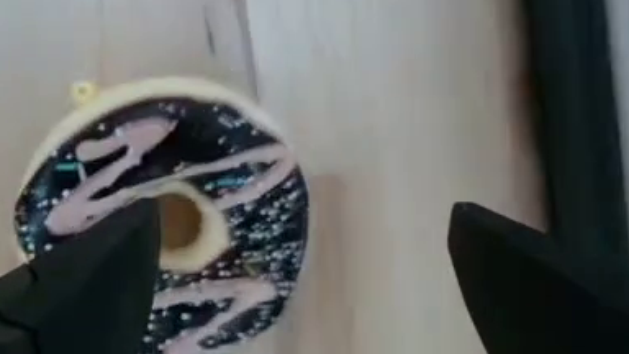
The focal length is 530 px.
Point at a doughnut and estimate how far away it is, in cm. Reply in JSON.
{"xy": [171, 140], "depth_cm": 13.5}
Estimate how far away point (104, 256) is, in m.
0.079
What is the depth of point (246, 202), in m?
0.139
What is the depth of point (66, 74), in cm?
16.0
